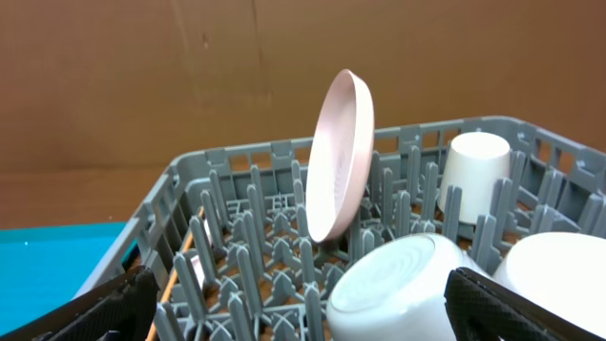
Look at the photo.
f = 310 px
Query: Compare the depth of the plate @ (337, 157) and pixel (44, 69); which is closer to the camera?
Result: the plate @ (337, 157)
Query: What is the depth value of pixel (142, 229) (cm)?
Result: 30.2 cm
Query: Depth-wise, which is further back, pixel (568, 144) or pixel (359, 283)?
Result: pixel (568, 144)
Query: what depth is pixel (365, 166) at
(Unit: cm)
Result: 25.8 cm
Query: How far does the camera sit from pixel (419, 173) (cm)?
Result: 47.5 cm
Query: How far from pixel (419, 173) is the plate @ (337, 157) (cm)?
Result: 16.3 cm
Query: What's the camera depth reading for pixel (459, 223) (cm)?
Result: 36.1 cm
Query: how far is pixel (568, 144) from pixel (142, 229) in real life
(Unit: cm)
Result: 47.7 cm
